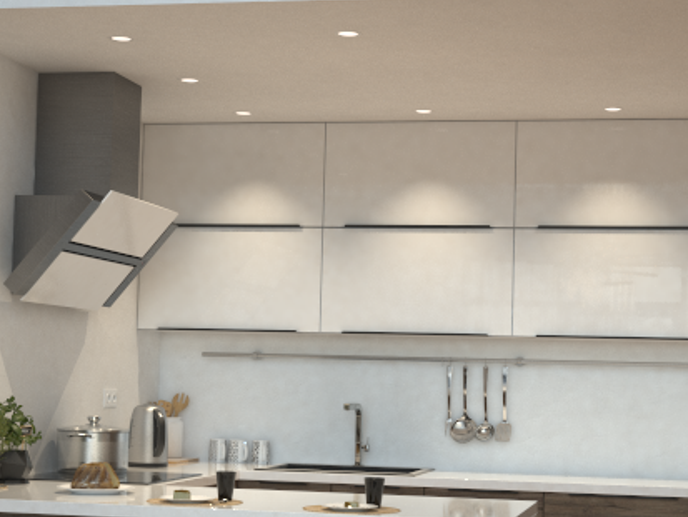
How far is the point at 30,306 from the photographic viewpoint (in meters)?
5.72

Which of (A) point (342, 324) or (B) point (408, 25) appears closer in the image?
(B) point (408, 25)

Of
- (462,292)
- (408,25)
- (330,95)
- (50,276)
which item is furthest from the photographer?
(462,292)

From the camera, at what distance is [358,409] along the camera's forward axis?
264 inches

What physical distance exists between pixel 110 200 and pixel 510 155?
188 centimetres

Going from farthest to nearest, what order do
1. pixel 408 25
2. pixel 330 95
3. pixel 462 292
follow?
1. pixel 462 292
2. pixel 330 95
3. pixel 408 25

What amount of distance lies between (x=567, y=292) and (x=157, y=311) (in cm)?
187

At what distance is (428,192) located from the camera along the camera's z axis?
653 cm

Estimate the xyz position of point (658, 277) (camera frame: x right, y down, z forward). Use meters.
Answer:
(1.34, 0.08, 6.26)

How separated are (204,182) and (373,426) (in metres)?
1.36

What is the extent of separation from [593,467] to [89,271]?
2.42m

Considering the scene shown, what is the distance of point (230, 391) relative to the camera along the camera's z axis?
6.99 m

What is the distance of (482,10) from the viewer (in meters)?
4.59

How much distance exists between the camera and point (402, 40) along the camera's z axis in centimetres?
503

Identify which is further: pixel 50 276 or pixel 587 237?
pixel 587 237

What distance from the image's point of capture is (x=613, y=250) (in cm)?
632

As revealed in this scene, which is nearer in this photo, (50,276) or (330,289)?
(50,276)

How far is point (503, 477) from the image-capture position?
20.4 feet

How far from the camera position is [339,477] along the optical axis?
6.22 meters

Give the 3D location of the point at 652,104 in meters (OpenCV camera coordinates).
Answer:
(1.26, -0.63, 6.00)

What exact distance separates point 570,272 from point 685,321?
53 centimetres

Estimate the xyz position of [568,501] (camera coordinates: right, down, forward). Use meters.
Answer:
(0.92, 0.99, 6.00)

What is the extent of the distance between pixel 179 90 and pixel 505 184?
1476mm
